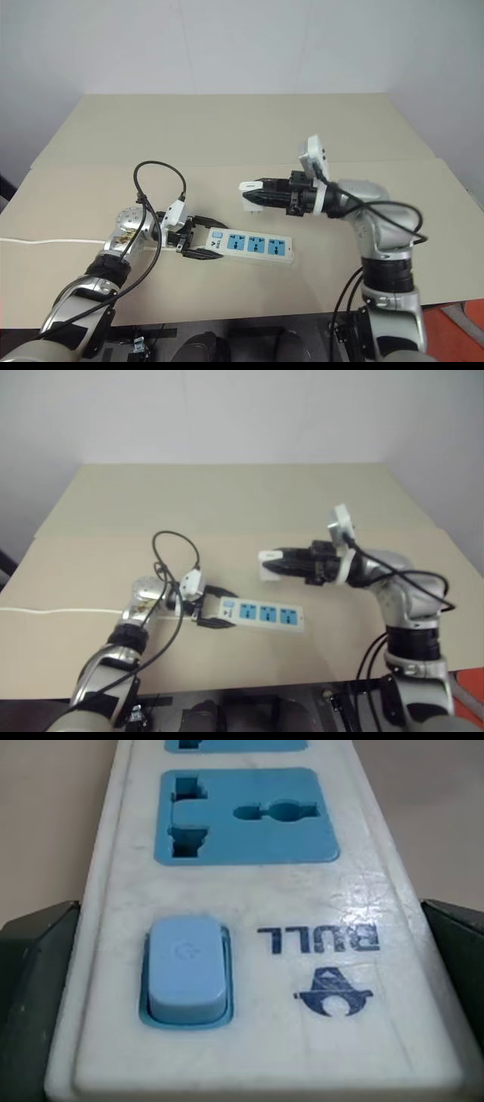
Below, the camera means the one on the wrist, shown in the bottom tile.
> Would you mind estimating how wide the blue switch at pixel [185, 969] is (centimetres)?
1.2 centimetres.
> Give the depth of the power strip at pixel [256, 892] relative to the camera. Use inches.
3.9 inches.
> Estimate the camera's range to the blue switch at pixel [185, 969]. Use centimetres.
8.2 centimetres.
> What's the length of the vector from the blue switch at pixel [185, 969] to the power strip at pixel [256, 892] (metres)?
0.023 metres.
